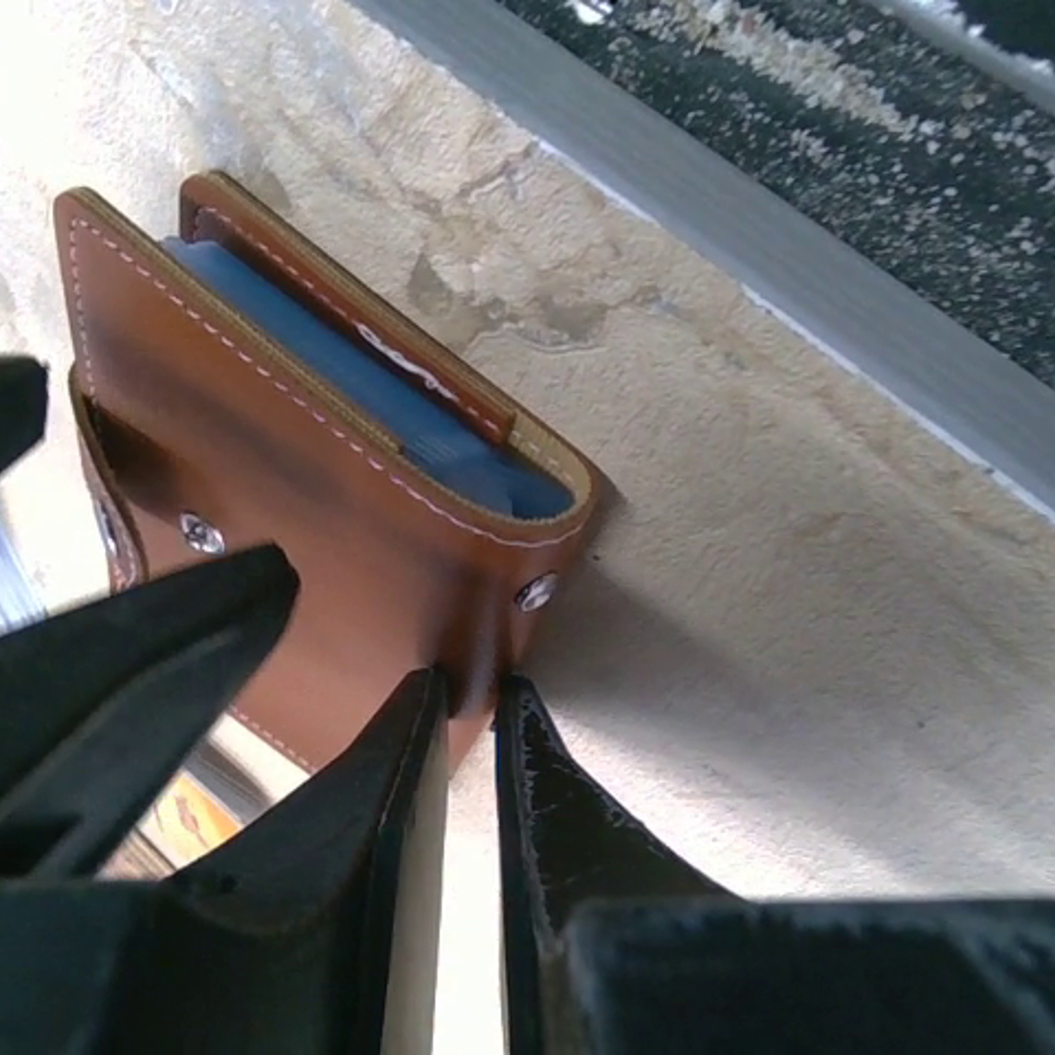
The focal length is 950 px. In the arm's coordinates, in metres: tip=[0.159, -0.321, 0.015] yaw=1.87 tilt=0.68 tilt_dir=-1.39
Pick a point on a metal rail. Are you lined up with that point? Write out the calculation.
Metal rail: pixel (897, 330)
Going straight down, the gripper lands at: (504, 661)
Gap right in the image ≈ 0.040 m
Gap up in the image ≈ 0.071 m
Image right, in the arm's axes = (cos(yaw), sin(yaw)) = (cos(1.87), sin(1.87)) = (-0.295, 0.956)
Image up, in the arm's axes = (-sin(yaw), cos(yaw)) = (-0.956, -0.295)
Move = gap right · image right + gap up · image up = 0.040 · (-0.295, 0.956) + 0.071 · (-0.956, -0.295) = (-0.080, 0.017) m
New position = tip + move = (0.159, -0.321) + (-0.080, 0.017) = (0.079, -0.304) m
Length of the move = √((-0.080)² + 0.017²) = 0.082 m
Lined up (within 0.02 m)? 0.082 ≥ 0.02, so no
